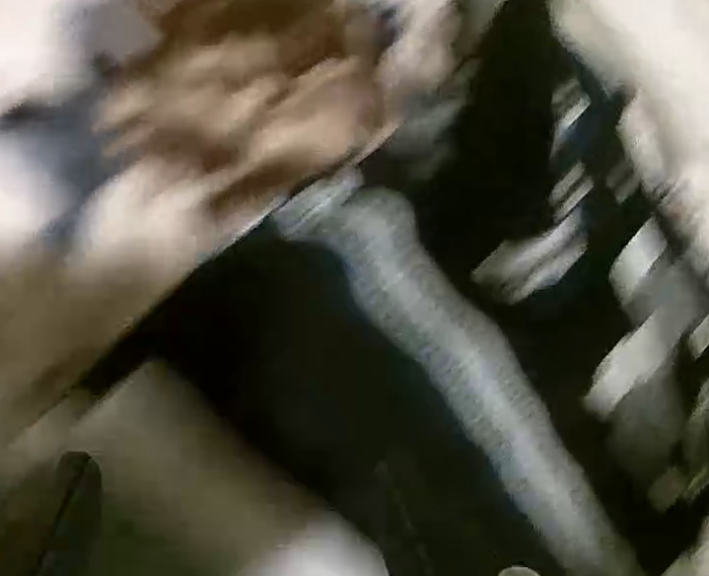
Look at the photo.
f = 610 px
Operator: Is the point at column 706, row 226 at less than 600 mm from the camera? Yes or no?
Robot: yes
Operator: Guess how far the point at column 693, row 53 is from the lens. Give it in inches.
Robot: Somewhere near 16.9 in.
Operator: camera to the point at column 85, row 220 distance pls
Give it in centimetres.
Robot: 17.7 cm or so.
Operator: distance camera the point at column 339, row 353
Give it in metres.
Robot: 0.225 m.
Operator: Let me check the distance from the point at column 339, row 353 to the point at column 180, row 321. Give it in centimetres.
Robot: approx 6.3 cm
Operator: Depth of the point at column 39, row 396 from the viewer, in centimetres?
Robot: Around 16.3 cm.
